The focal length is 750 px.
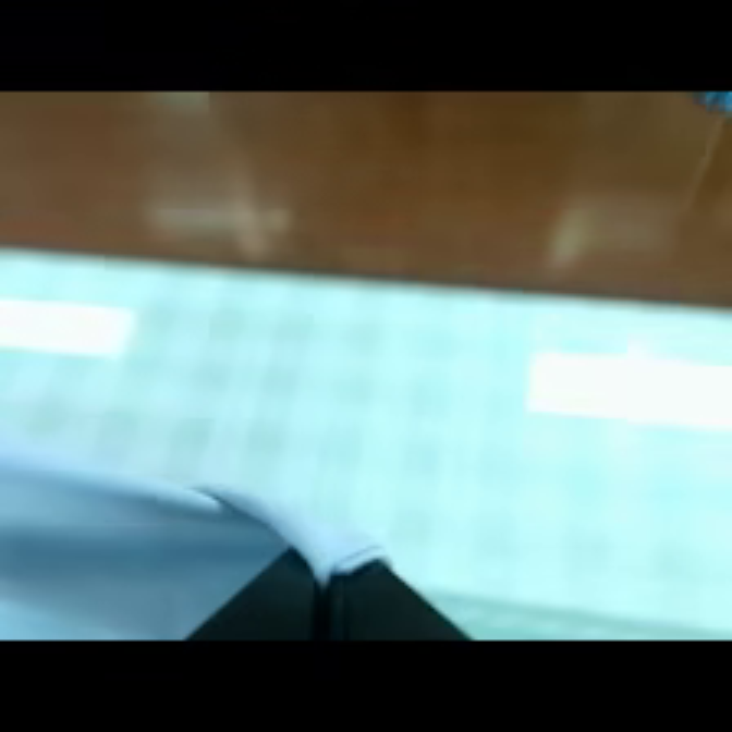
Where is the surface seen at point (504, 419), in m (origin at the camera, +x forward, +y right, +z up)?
(0.775, 0.194, -0.014)

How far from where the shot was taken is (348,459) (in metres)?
0.761

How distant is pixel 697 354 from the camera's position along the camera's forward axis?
80.4 cm

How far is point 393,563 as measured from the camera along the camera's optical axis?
2.278ft

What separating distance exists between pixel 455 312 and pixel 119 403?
1.276 ft

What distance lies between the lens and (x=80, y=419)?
31.36 inches

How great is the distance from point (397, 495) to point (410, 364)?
0.160m

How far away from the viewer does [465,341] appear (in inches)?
32.79

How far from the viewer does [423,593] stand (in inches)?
26.77

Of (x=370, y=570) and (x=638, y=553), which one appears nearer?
(x=370, y=570)

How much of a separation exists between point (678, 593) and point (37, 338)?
2.350 feet

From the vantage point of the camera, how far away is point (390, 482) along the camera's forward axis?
0.744 meters

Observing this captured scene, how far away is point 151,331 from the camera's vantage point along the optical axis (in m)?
0.862

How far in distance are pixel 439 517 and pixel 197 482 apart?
0.242 m

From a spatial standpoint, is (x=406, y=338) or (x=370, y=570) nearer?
(x=370, y=570)

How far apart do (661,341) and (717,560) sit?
251 millimetres

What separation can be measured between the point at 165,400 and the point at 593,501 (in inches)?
17.66

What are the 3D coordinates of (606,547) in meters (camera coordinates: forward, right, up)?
(0.696, 0.267, -0.131)

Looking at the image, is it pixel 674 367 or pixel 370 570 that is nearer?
pixel 370 570

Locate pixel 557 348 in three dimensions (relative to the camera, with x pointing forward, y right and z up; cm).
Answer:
(82.1, 26.2, 6.4)

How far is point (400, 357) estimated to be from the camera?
0.826 meters
